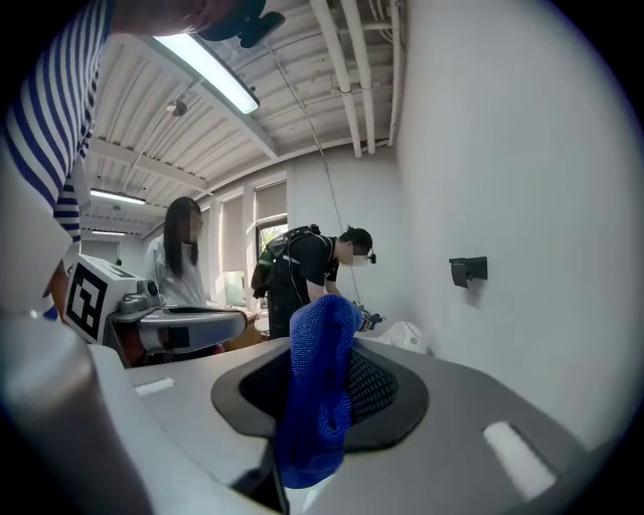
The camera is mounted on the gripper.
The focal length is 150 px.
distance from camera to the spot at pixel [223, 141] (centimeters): 162
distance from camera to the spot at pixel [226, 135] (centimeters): 153
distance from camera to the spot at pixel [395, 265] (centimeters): 167
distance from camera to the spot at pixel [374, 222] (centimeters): 178
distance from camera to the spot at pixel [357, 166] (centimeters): 186
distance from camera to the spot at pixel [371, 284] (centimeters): 176
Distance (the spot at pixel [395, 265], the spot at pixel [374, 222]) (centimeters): 57
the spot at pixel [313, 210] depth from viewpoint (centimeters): 202
